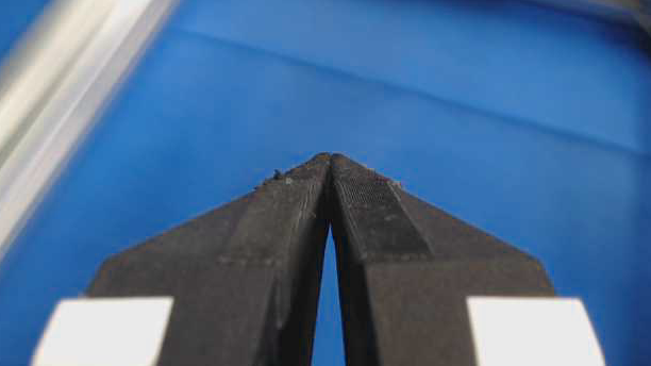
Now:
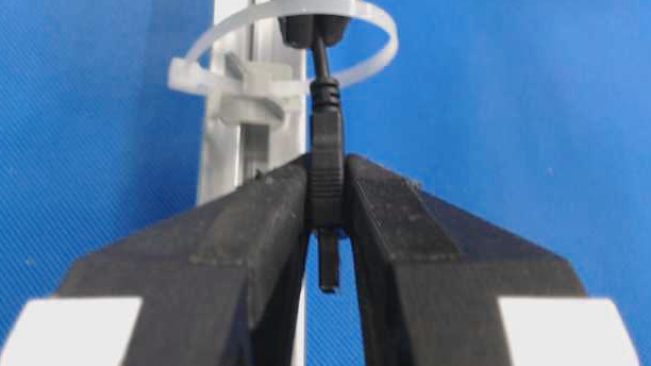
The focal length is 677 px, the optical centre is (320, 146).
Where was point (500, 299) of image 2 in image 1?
on the gripper
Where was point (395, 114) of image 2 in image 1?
out of view
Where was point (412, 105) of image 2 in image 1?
out of view
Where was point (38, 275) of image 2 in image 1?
out of view
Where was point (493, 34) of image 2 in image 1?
out of view
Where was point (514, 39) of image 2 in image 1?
out of view
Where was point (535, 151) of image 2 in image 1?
out of view
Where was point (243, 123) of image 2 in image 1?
out of view
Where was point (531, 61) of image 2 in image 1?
out of view
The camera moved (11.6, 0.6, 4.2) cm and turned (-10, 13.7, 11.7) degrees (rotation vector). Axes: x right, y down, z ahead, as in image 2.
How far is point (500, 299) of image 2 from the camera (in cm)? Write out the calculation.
Match in image 1: it moves with the camera, so can't triangulate
Estimated depth ≈ 6.8 cm
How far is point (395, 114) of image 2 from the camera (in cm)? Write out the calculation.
Match in image 1: out of view, so can't triangulate
Estimated depth ≈ 23.6 cm
